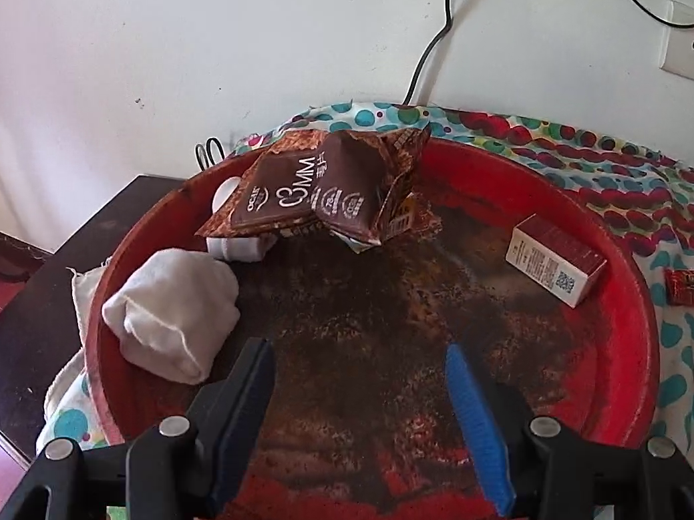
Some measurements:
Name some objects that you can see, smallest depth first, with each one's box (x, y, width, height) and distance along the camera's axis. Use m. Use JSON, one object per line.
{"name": "white cloth", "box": [102, 249, 137, 135], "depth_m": 0.179}
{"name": "brown snack bag", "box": [198, 128, 231, 117], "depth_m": 0.201}

